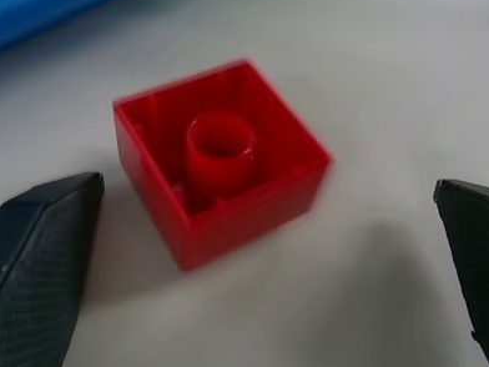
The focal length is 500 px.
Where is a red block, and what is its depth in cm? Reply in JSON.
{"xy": [221, 161], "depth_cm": 8.9}
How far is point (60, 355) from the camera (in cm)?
7.9
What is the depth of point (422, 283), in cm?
10.0
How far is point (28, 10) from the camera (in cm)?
10.2
